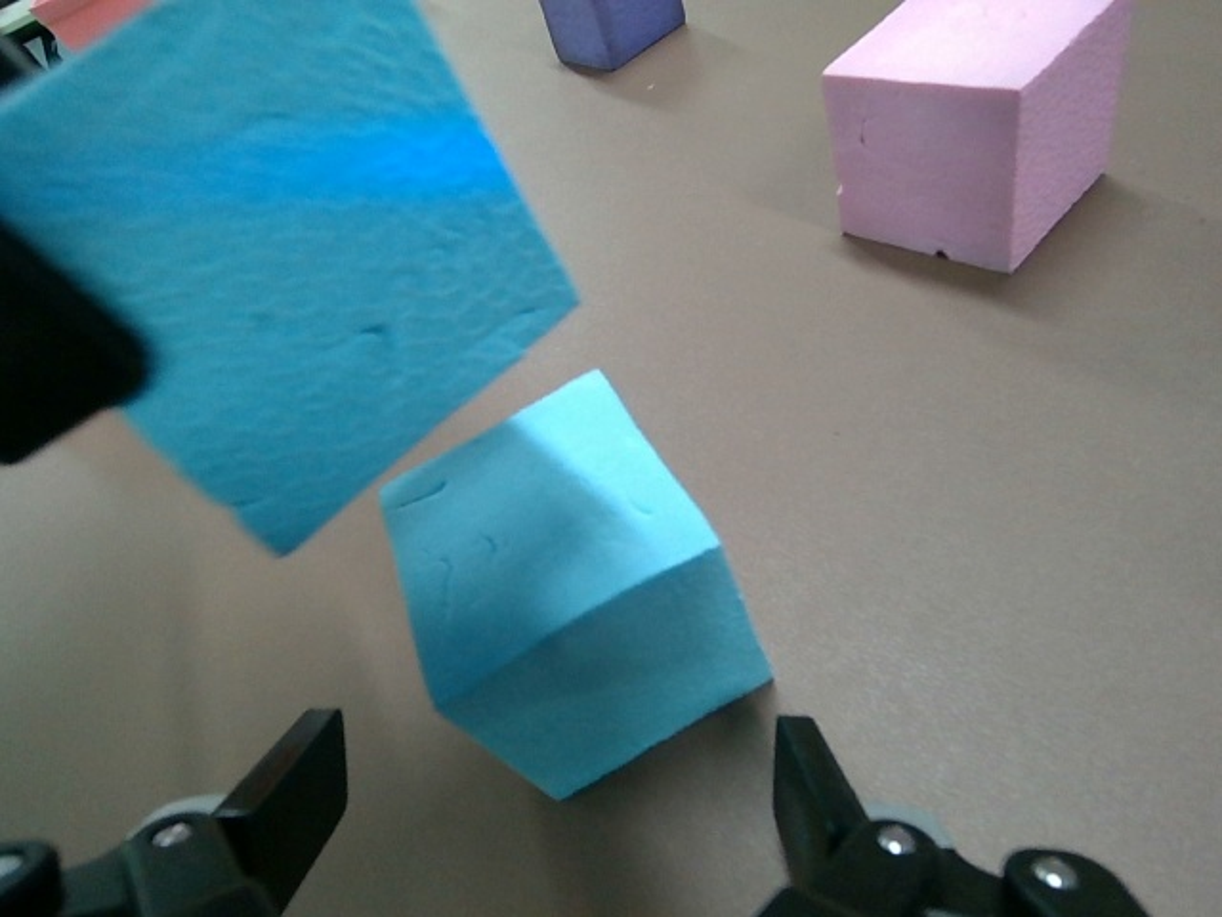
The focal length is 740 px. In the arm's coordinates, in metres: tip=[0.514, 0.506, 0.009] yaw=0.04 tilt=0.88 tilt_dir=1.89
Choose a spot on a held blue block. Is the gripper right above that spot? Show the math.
Held blue block: at (287, 251)
Where the gripper would land: (567, 730)
Error right in the image ≈ -0.004 m
Error up in the image ≈ 0.033 m
Image right, in the arm's axes = (cos(yaw), sin(yaw)) = (cos(0.04), sin(0.04)) = (0.999, 0.040)
Image up, in the arm's axes = (-sin(yaw), cos(yaw)) = (-0.040, 0.999)
Move = error right × image right + error up × image up = -0.004 × (0.999, 0.040) + 0.033 × (-0.040, 0.999) = (-0.005, 0.033) m
Target = tip + move = (0.514, 0.506) + (-0.005, 0.033) = (0.509, 0.539) m
Distance to move = √((-0.005)² + 0.033²) = 0.033 m
Lined up (within 0.02 m)? 0.033 ≥ 0.02, so no
